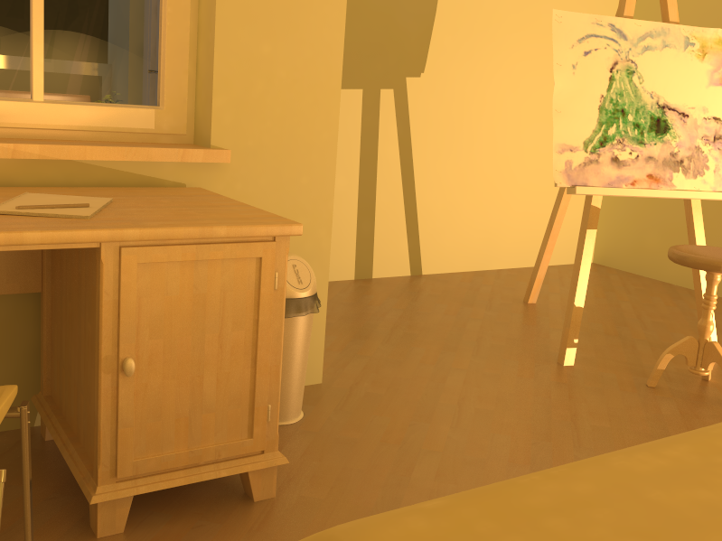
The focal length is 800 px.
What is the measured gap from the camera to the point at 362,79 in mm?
4354

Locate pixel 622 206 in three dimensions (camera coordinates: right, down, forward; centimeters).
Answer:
(178, -44, 543)

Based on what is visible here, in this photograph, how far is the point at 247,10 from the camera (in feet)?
8.10

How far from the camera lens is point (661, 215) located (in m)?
5.17

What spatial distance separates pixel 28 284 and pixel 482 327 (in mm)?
2184

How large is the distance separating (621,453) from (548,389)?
62.2 inches

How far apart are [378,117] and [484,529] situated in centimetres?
351

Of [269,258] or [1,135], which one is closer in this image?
[269,258]

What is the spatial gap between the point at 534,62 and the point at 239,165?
3.00 meters

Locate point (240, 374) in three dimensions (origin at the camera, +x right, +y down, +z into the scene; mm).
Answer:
(-291, 251, 1957)

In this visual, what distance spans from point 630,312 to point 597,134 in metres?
1.38

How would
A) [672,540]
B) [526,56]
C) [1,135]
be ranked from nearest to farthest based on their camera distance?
[672,540] < [1,135] < [526,56]

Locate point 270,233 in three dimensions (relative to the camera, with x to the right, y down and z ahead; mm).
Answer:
(-213, -88, 1890)

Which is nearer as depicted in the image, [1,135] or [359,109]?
[1,135]

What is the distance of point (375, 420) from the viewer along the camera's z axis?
8.62 feet

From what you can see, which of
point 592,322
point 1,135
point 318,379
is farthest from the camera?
point 592,322

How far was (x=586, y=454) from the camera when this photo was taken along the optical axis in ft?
8.13

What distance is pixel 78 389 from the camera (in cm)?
203

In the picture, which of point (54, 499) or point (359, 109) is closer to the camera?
point (54, 499)

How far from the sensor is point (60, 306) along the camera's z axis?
2.15 metres

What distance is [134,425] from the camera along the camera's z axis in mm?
1831

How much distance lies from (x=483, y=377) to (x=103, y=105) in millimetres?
1702

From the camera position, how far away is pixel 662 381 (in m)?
3.21
